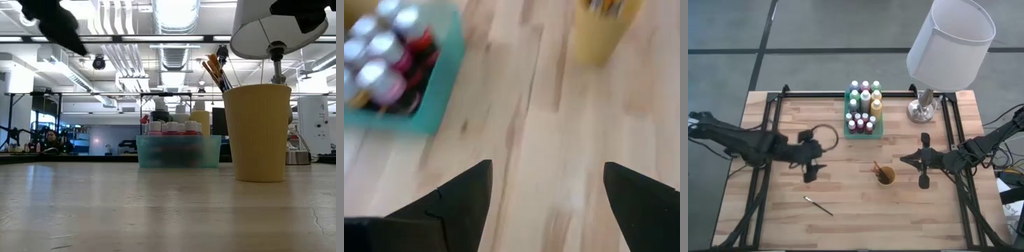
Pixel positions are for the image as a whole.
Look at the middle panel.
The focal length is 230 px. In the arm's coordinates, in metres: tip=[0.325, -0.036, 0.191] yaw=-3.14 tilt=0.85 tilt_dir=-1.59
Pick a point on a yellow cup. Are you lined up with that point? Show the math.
Yellow cup: pixel (601, 32)
Spot straight below the gripper: (533, 221)
Offset right in the picture ≈ 0.080 m
Offset up in the picture ≈ 0.203 m
Picture right, in the arm's axes = (cos(yaw), sin(yaw)) = (cos(-3.14), sin(-3.14)) = (-1.000, -0.002)
Picture up, in the arm's axes = (-sin(yaw), cos(yaw)) = (0.002, -1.000)
Move = offset right × picture right + offset up × picture up = 0.080 × (-1.000, -0.002) + 0.203 × (0.002, -1.000) = (-0.080, -0.203) m
Goal = tip + move = (0.325, -0.036) + (-0.080, -0.203) = (0.245, -0.239) m
Length of the move = √((-0.080)² + (-0.203)²) = 0.218 m
Lined up (within 0.02 m)? 0.218 ≥ 0.02, so no
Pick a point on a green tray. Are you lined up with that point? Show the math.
Green tray: pixel (437, 85)
Spot straight below the gripper: (533, 221)
Offset right in the picture ≈ -0.125 m
Offset up in the picture ≈ 0.157 m
Picture right, in the arm's axes = (cos(yaw), sin(yaw)) = (cos(-3.14), sin(-3.14)) = (-1.000, -0.002)
Picture up, in the arm's axes = (-sin(yaw), cos(yaw)) = (0.002, -1.000)
Move = offset right × picture right + offset up × picture up = -0.125 × (-1.000, -0.002) + 0.157 × (0.002, -1.000) = (0.125, -0.157) m
Goal = tip + move = (0.325, -0.036) + (0.125, -0.157) = (0.450, -0.193) m
Length of the move = √(0.125² + (-0.157)²) = 0.201 m
Lined up (within 0.02 m)? 0.201 ≥ 0.02, so no
